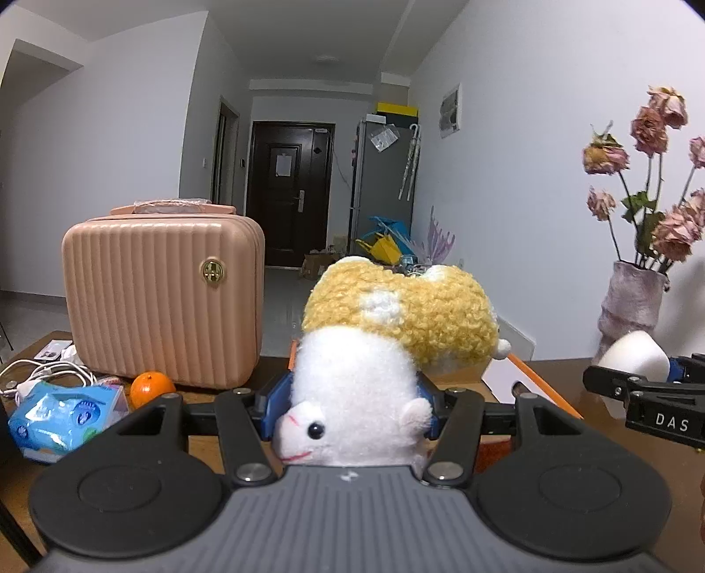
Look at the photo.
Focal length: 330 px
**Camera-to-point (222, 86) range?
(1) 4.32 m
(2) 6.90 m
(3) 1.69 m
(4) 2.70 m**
4

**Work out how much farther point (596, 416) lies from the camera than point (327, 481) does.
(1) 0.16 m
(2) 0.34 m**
2

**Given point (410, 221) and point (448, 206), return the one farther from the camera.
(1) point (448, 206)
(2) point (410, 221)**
2

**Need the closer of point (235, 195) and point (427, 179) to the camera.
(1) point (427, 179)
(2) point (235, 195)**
1

